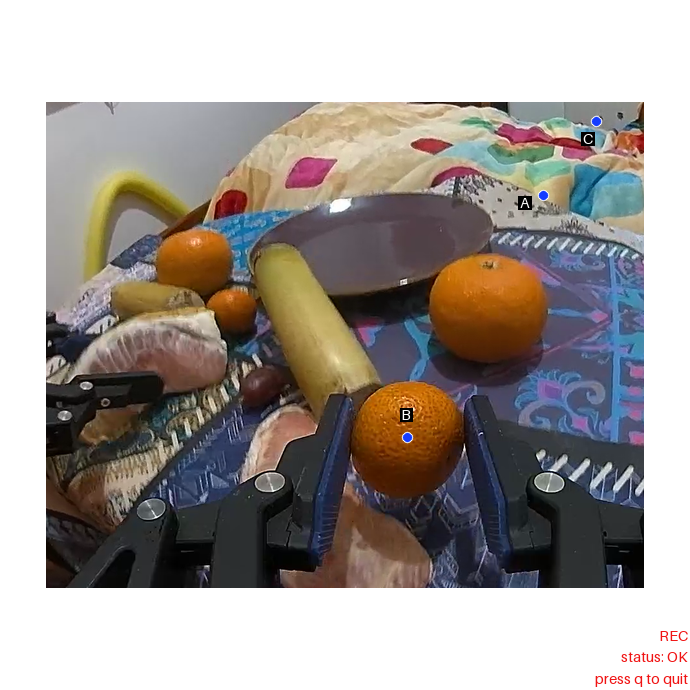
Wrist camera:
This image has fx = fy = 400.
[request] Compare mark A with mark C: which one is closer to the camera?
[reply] Mark A.
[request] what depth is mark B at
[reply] 0.105 metres.
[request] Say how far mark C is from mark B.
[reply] 1.769 metres.
